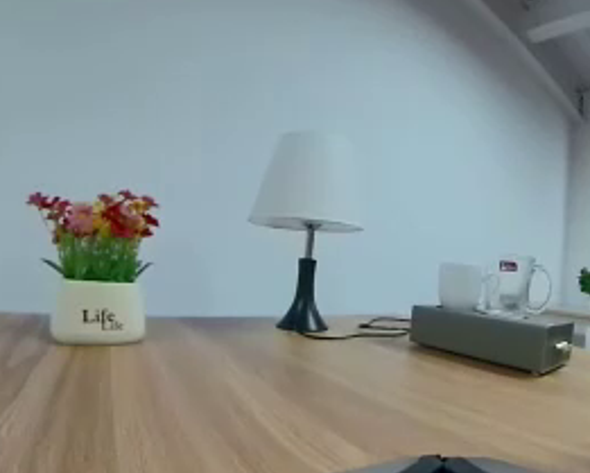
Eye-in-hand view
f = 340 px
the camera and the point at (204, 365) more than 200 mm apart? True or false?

True

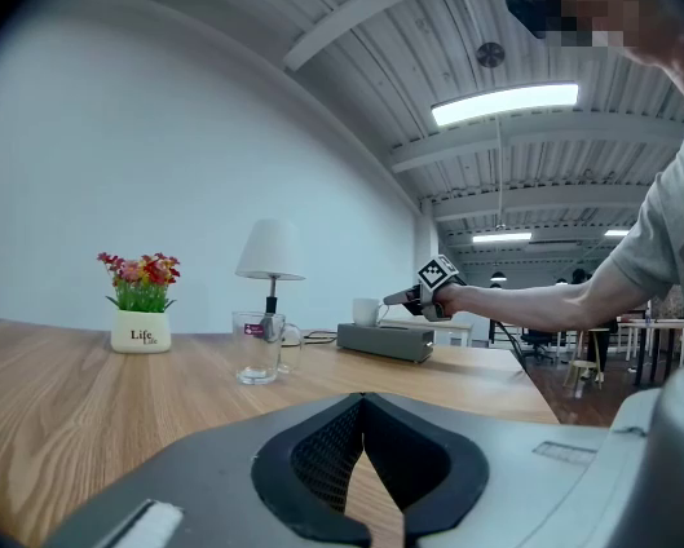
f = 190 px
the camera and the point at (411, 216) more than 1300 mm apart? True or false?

True

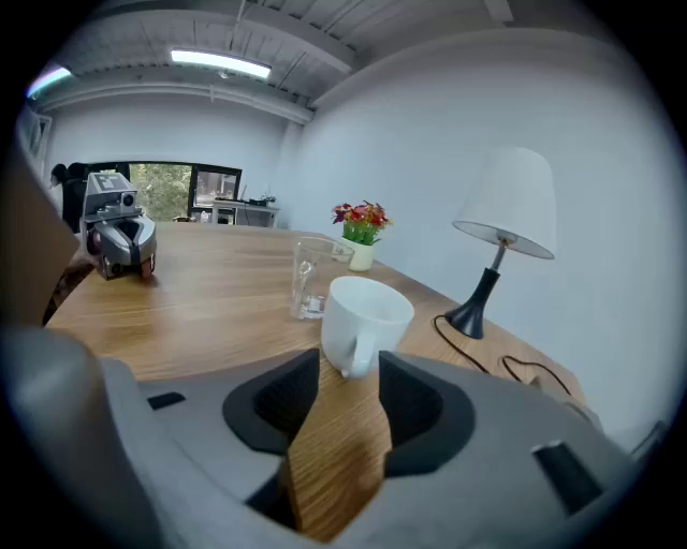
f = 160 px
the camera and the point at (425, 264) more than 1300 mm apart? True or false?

False

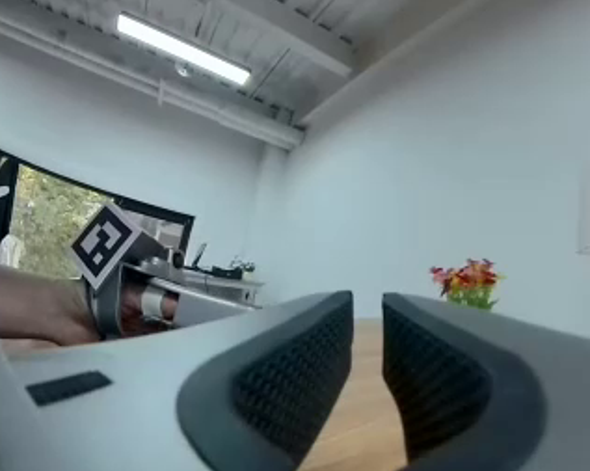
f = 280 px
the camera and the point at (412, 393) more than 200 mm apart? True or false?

False

